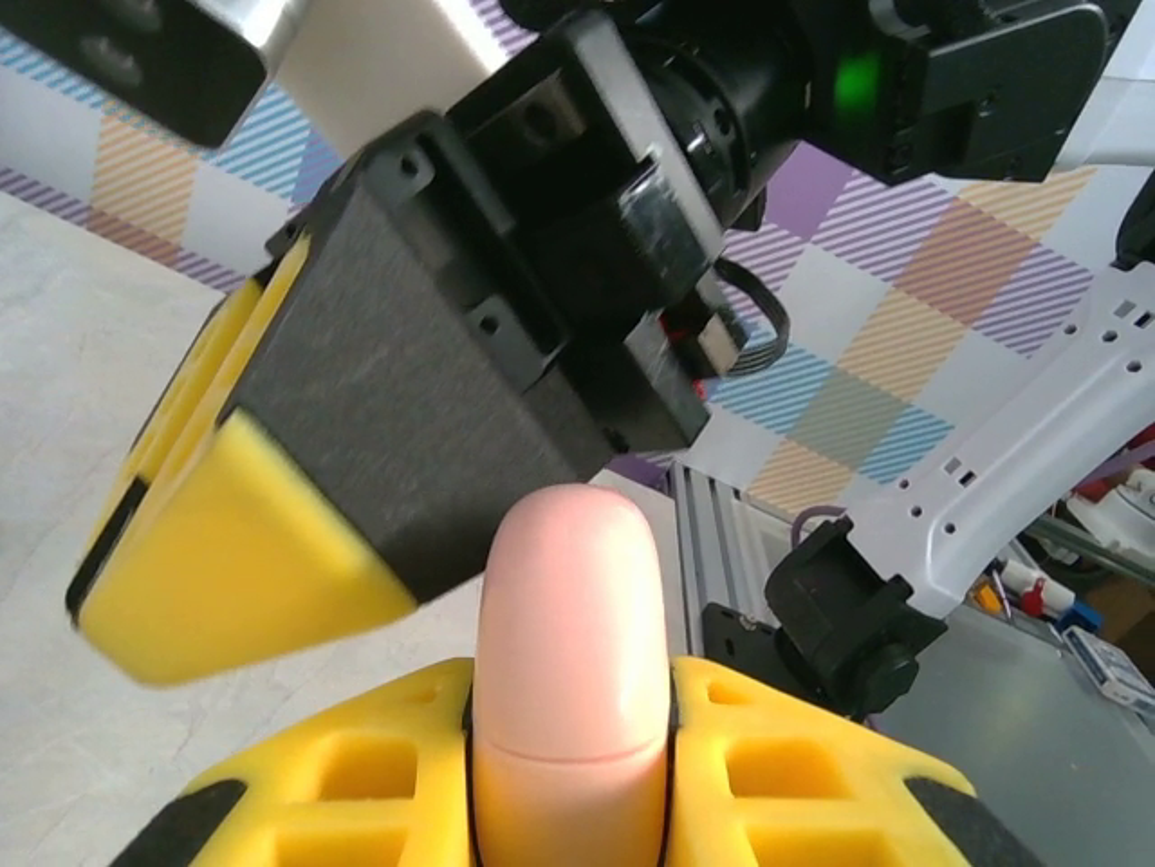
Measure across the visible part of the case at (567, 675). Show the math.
Physical span: about 1.9 cm
Edges: (475, 675), (670, 675)
Apparent span = 670 - 475 = 195 px
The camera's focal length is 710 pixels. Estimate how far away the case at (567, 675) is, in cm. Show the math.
Distance = focal length * physical span / apparent span = 710 * 1.9 / 195 = 6.9 cm
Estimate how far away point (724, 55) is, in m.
0.16
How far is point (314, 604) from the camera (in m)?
0.09
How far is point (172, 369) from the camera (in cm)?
49.9
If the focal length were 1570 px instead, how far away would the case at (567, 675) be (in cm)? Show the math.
Distance = focal length * physical span / apparent span = 1570 * 1.9 / 195 = 15.3 cm
